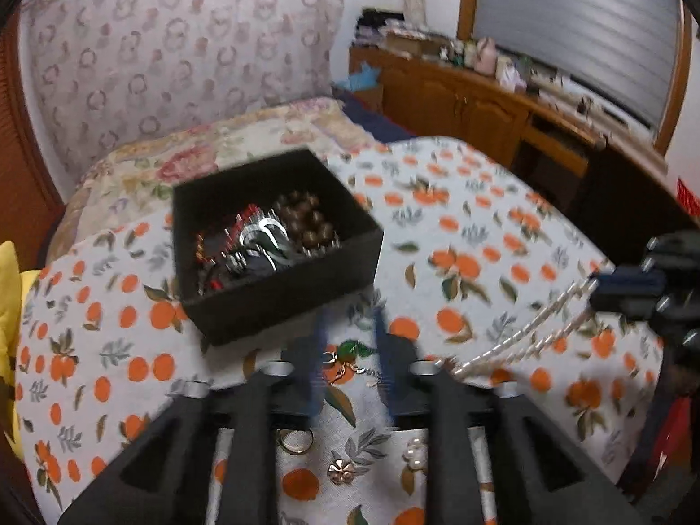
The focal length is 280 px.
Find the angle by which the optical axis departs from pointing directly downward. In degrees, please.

40°

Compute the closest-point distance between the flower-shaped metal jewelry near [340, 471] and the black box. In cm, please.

9.6cm

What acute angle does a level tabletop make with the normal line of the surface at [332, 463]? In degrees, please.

90°

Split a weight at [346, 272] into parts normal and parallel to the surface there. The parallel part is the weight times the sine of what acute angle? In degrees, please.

89°

